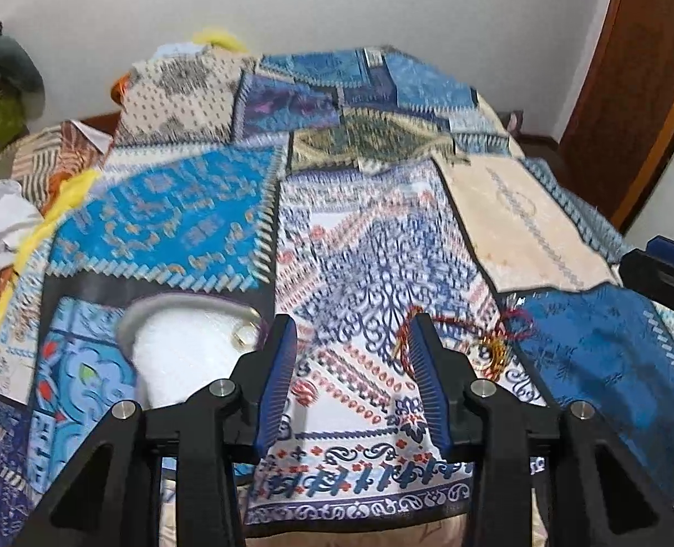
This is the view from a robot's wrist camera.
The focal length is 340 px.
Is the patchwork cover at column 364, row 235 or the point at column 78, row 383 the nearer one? The point at column 78, row 383.
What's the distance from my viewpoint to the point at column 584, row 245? About 29.5 centimetres.
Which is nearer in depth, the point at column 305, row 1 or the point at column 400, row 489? The point at column 400, row 489.
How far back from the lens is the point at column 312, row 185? About 33.4 centimetres.
